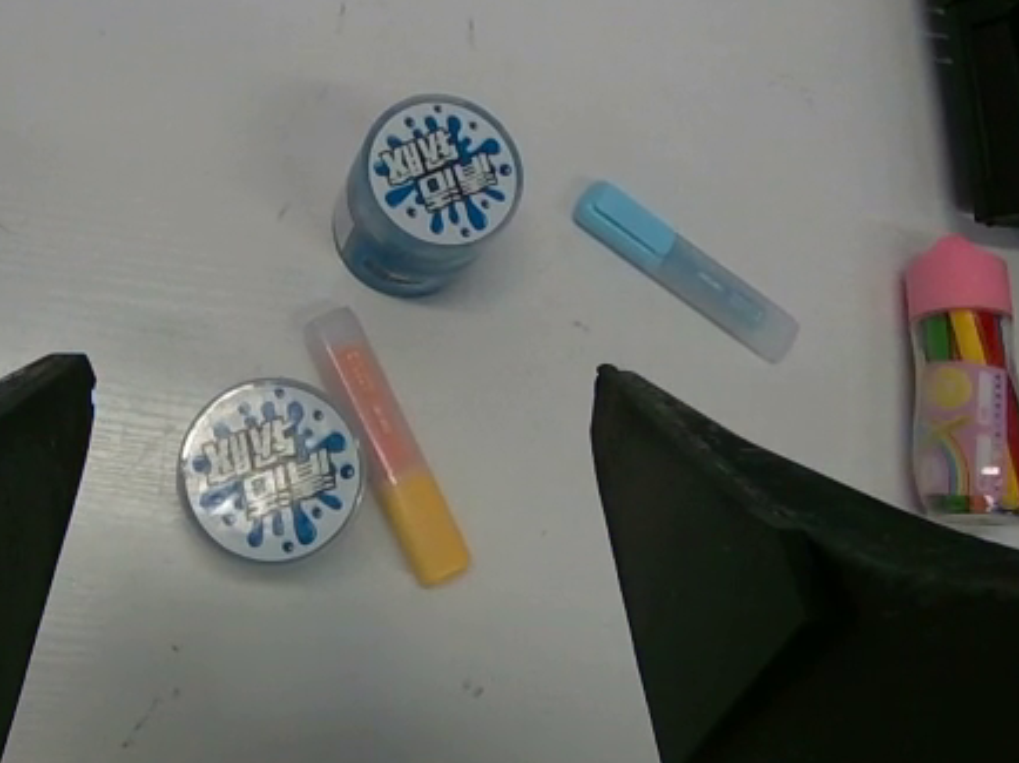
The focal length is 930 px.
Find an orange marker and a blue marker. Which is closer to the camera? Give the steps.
Orange marker: at (428, 534), depth ~ 36.3 cm
Blue marker: at (604, 212), depth ~ 41.9 cm
Comparison: 36.3 < 41.9
Answer: orange marker
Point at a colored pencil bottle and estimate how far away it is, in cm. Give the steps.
Position in the image: (975, 463)
Edges: (968, 242), (979, 523)
Size in the image = sqrt((979 - 968)**2 + (523 - 242)**2) = 281 px
Actual size ~ 12.8 cm
Distance from the camera = focal length * actual size / size in the image = 930 * 12.8 / 281 = 42.4 cm
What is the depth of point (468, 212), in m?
0.347
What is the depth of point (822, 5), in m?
0.496
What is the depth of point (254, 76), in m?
0.421
